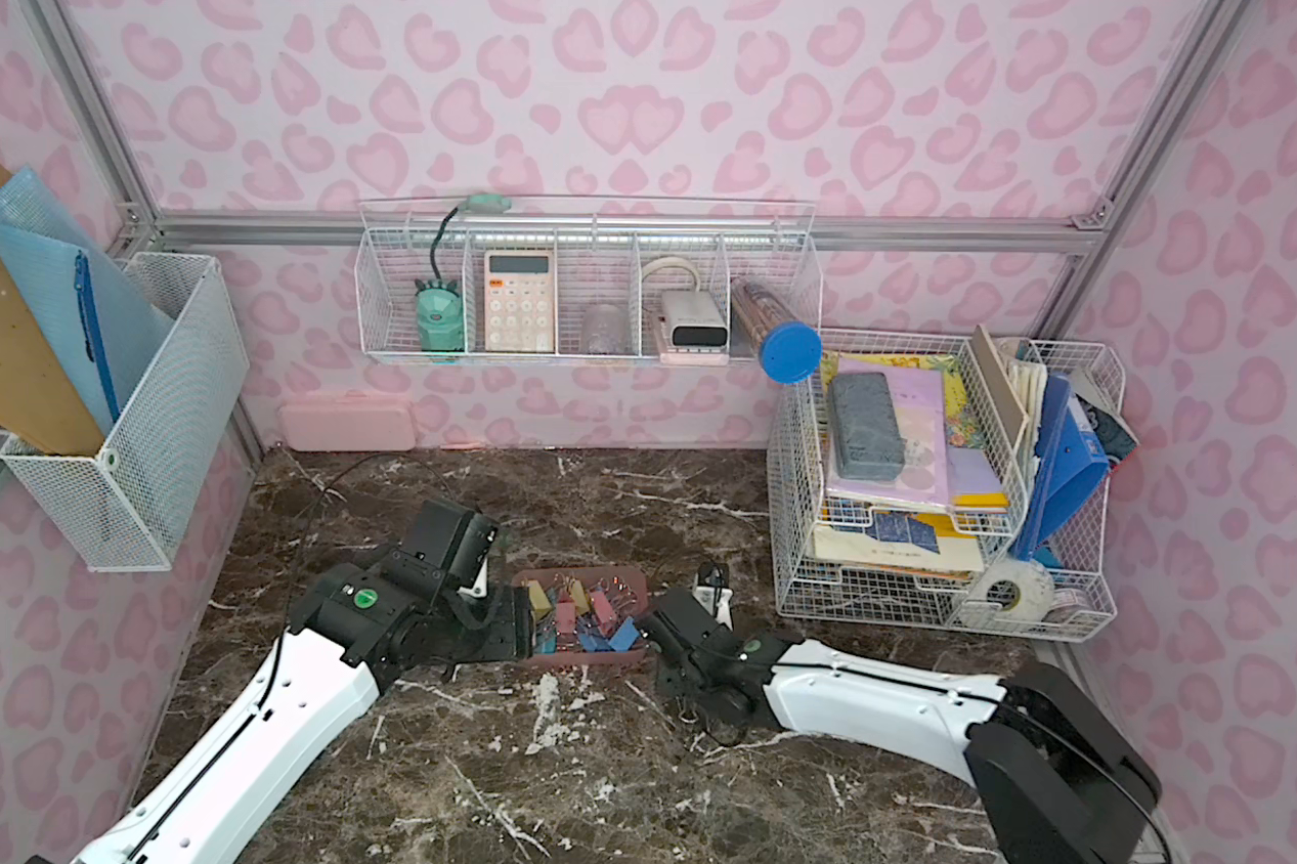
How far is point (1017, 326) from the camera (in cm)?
109.4
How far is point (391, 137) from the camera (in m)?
0.904
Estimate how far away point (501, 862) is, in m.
0.836
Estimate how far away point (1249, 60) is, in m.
0.782
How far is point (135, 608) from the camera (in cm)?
96.7
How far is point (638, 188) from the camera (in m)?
0.950
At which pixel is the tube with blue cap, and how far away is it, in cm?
(789, 352), 84.5 cm
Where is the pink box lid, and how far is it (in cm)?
(306, 425), 120.5 cm
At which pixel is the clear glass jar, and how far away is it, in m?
(605, 329), 0.970 m
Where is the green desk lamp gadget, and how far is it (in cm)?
(441, 303), 92.0 cm
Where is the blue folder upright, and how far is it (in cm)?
(1070, 462), 92.1 cm
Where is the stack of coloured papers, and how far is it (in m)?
(946, 465), 0.903 m
